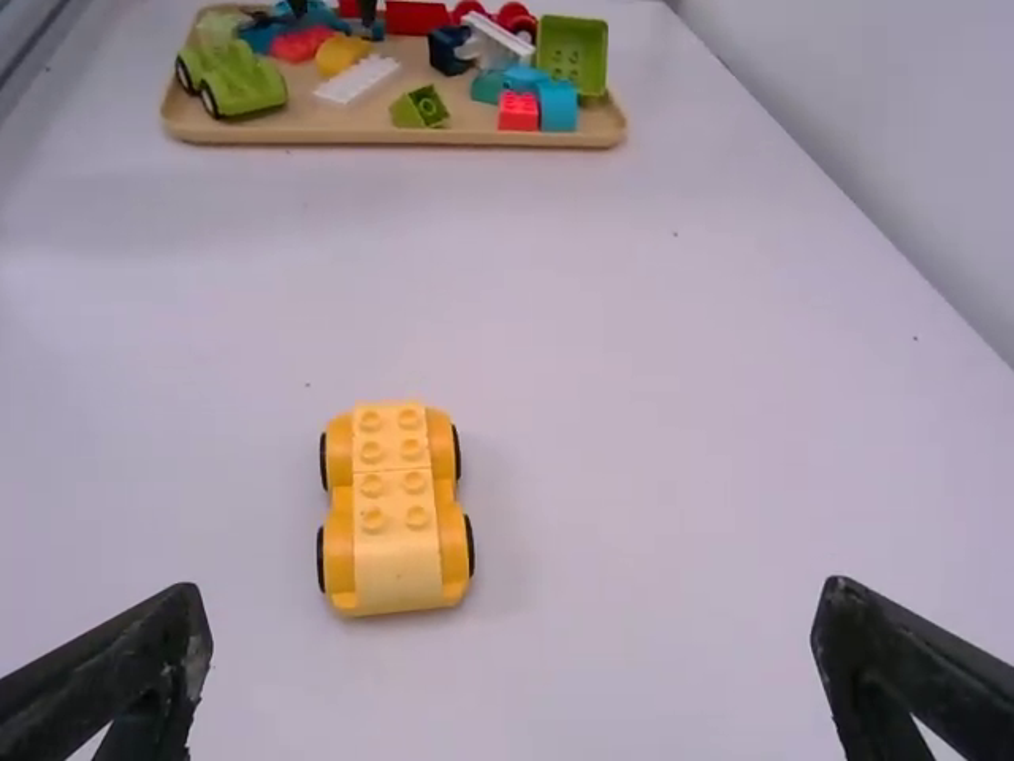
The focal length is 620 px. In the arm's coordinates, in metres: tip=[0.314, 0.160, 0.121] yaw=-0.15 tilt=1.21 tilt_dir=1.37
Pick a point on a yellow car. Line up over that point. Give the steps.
Yellow car: pixel (395, 509)
Spot straight below the gripper: below the picture
Gap right in the picture: about -0.031 m
Gap up in the picture: about 0.089 m
Picture right, in the arm's axes = (cos(yaw), sin(yaw)) = (cos(-0.15), sin(-0.15)) = (0.989, -0.149)
Picture up, in the arm's axes = (-sin(yaw), cos(yaw)) = (0.149, 0.989)
Move = gap right * picture right + gap up * picture up = -0.031 * (0.989, -0.149) + 0.089 * (0.149, 0.989) = (-0.017, 0.093) m
Goal = tip + move = (0.314, 0.160) + (-0.017, 0.093) = (0.297, 0.253) m
Length of the move = sqrt((-0.017)^2 + 0.093^2) = 0.095 m
Lined up before the move (within 0.02 m)? 0.095 >= 0.02, so no
